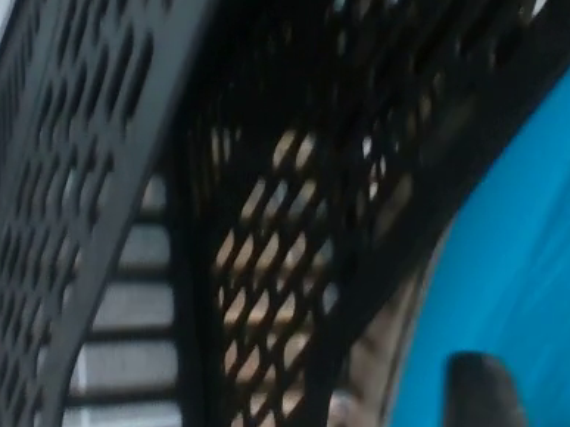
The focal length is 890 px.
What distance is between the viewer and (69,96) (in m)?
0.241

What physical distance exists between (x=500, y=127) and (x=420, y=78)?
0.123 ft

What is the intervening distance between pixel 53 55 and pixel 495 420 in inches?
8.01

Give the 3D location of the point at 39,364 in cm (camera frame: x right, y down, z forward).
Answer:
(-7.2, 4.4, 26.6)

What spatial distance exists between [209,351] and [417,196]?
16.1 cm

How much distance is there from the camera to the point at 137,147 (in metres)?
0.184

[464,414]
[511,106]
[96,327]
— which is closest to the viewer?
[464,414]

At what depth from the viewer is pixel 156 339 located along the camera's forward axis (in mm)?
372

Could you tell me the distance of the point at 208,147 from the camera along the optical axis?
0.362 m

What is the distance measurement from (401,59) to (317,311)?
86 mm

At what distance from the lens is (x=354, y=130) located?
10.29 inches

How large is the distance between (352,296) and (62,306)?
81 mm

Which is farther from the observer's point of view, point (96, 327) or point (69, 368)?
point (96, 327)

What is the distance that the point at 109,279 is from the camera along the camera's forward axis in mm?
206

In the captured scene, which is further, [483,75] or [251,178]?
[251,178]

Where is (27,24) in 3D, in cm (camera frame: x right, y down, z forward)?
(-8.7, -6.4, 30.2)

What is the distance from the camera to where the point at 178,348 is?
371 mm

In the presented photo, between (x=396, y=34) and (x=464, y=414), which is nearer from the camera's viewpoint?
(x=464, y=414)

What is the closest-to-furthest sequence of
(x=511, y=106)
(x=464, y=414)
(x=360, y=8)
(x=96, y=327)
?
(x=464, y=414) → (x=511, y=106) → (x=360, y=8) → (x=96, y=327)

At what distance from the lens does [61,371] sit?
0.238m

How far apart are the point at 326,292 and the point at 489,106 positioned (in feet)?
0.314

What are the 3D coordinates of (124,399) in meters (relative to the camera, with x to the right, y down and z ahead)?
(-0.063, 0.074, 0.356)

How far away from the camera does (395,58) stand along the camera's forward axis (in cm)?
24.1
